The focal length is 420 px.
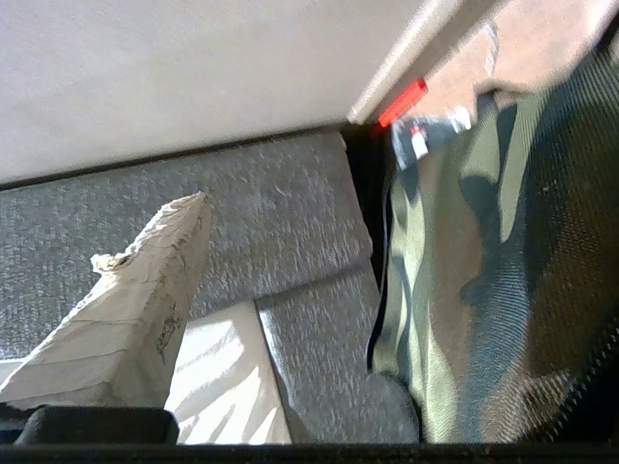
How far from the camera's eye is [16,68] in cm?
37.4

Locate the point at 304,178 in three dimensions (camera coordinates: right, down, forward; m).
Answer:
(-0.009, -0.090, 0.699)

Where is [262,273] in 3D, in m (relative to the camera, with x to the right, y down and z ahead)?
(-0.074, 0.067, 0.671)

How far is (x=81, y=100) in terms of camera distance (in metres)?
0.456

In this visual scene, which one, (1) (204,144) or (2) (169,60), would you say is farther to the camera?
(1) (204,144)

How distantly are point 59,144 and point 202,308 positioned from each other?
298 millimetres

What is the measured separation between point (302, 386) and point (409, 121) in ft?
1.543

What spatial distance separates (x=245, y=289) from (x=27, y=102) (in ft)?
1.216

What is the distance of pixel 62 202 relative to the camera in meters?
0.636

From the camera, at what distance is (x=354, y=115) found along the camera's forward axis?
70.5cm

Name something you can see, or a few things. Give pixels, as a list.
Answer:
- camouflage lid (501, 258)

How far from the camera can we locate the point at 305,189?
27.44 inches

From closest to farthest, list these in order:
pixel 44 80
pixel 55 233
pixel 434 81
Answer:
pixel 44 80, pixel 434 81, pixel 55 233

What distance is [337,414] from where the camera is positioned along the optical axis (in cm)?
70.2

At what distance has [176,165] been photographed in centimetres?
66.9

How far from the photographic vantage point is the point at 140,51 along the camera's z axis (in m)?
0.386

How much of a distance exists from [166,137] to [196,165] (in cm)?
7.3
